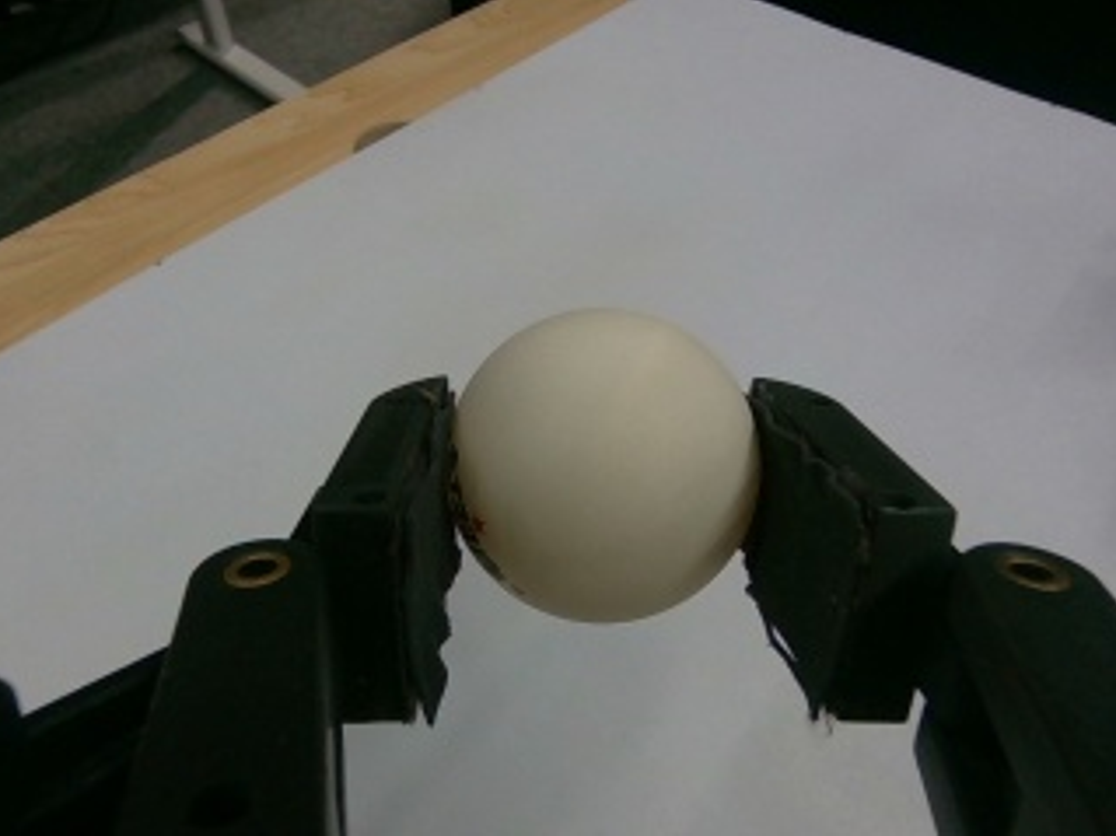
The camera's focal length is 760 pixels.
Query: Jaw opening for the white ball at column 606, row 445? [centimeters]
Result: about 3.7 centimeters
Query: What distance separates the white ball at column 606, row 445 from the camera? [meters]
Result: about 0.088 meters
